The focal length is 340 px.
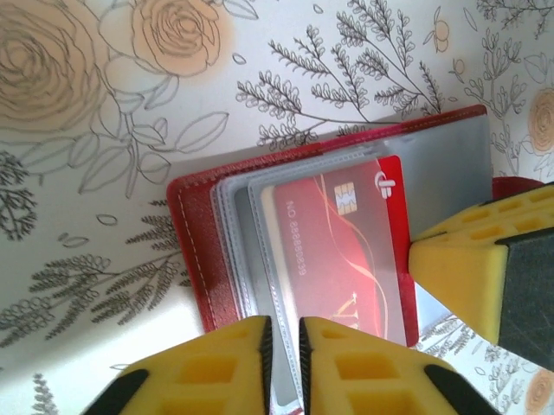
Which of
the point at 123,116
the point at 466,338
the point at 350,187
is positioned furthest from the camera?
the point at 466,338

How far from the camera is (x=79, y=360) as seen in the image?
0.329 feet

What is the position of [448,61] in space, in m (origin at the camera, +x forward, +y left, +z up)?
(0.158, -0.080, 0.069)

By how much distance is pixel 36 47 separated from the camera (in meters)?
0.086

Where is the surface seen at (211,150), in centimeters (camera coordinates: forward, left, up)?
(11.1, 2.2, 1.9)

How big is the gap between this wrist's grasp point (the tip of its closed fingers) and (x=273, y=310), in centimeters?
2.4

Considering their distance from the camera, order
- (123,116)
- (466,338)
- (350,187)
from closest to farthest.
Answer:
(123,116) → (350,187) → (466,338)

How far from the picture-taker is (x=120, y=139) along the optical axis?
98 mm

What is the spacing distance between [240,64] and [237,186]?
0.041 m

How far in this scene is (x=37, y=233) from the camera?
91 millimetres

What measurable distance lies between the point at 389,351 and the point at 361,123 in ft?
0.313

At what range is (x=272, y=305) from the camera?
117 mm

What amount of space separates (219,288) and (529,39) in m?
0.214

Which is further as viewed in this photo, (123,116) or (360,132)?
(360,132)

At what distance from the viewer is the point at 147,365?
6.5cm

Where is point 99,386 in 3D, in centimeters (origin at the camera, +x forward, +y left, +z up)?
(10.4, 5.6, -5.6)

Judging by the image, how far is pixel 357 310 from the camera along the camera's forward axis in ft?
0.434

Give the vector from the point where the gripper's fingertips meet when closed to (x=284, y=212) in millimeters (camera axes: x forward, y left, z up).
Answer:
(20, 0, 33)

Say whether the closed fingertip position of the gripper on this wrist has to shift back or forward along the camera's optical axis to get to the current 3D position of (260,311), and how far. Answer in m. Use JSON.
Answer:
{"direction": "forward", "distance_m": 0.022}

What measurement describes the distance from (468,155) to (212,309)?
137mm

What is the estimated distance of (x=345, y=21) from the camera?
0.422 ft

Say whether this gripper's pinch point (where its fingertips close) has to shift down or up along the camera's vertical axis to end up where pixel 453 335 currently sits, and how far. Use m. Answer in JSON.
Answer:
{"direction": "down", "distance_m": 0.038}

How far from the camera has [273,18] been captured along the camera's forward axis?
115mm

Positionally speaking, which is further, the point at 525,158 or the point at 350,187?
the point at 525,158

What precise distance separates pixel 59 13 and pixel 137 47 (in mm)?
19

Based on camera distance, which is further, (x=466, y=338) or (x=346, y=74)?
(x=466, y=338)

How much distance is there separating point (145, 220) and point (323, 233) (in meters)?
0.060
